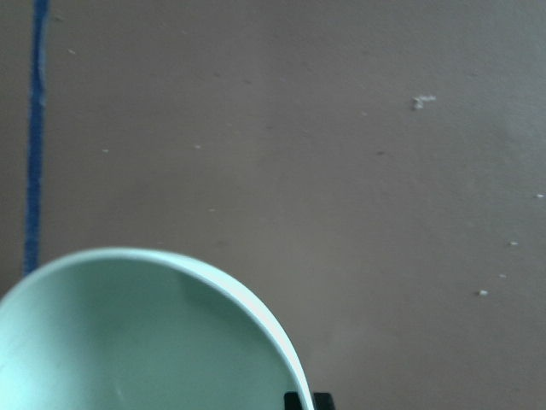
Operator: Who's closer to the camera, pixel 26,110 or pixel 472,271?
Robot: pixel 472,271
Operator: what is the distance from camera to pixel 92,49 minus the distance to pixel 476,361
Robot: 1.1 in
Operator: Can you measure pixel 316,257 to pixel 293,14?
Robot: 4.8 in
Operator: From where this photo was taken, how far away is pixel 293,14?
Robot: 7.7 in
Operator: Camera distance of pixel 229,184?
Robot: 8.1 in
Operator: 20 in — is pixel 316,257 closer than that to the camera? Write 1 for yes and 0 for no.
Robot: 1
